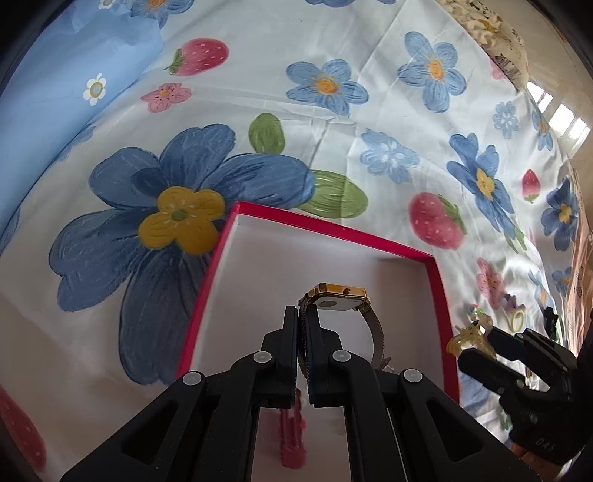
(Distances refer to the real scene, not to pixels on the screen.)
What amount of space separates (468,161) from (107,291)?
651mm

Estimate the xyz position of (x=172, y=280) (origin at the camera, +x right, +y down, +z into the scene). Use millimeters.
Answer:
(-98, 21, 161)

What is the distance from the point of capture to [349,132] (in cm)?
30.6

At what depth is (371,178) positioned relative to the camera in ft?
1.006

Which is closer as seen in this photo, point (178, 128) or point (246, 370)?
point (246, 370)

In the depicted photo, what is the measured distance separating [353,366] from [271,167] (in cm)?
22.9

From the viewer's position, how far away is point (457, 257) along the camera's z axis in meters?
0.267

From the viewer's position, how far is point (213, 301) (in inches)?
6.40

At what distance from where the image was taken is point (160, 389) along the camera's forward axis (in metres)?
0.118

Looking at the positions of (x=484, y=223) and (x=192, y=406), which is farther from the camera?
(x=484, y=223)

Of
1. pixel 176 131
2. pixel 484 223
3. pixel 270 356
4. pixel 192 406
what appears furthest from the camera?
pixel 484 223

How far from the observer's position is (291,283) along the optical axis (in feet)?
0.618

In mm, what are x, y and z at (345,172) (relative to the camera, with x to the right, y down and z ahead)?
(60, -105, 288)

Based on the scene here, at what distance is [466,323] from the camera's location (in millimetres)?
213

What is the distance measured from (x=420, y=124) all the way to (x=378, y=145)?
0.156 metres

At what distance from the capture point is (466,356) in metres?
0.108

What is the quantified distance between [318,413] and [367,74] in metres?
0.479

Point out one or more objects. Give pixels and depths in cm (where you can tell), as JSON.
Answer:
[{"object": "tan floor", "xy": [578, 108]}, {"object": "light blue pillow", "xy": [62, 85]}, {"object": "white bedsheet", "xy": [333, 122], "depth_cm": 30.4}]
